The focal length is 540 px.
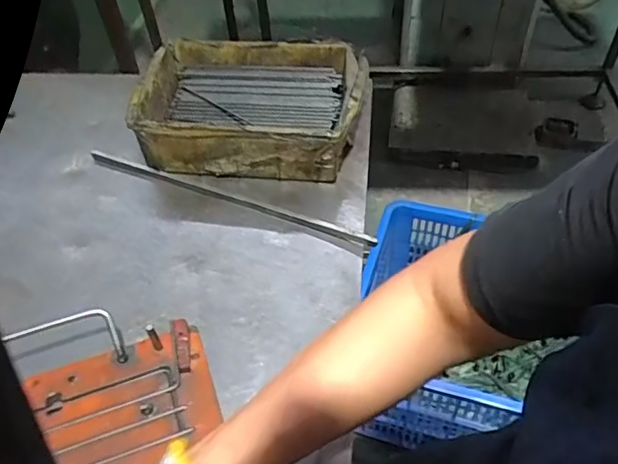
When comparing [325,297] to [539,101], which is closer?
[325,297]

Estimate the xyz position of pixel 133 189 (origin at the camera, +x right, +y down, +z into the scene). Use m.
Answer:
(-0.202, -0.049, 0.626)

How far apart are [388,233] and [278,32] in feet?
5.222

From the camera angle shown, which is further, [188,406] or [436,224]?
[436,224]

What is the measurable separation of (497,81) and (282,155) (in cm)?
134.6

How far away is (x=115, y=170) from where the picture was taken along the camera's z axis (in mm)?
648

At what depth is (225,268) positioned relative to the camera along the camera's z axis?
1.794 ft

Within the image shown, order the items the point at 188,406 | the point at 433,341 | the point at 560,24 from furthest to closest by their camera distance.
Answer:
the point at 560,24, the point at 188,406, the point at 433,341

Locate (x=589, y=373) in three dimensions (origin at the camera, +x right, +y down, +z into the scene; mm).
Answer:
(124, 63, 241)

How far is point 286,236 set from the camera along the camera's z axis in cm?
57.4

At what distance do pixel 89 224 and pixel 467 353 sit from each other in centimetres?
42.5

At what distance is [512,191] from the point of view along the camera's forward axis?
5.134 feet

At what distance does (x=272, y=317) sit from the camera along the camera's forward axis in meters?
0.510

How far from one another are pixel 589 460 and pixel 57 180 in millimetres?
603

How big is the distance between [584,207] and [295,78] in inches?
19.12

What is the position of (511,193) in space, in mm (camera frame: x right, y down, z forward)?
(582, -110, 1566)

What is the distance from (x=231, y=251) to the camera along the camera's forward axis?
559 mm

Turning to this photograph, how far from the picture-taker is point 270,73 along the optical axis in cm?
68.6

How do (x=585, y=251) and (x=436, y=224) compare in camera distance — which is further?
(x=436, y=224)

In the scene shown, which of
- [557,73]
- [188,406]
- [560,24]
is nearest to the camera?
[188,406]

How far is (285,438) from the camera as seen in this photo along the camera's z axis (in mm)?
322

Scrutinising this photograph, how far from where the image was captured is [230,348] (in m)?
0.487

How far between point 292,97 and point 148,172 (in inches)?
7.82
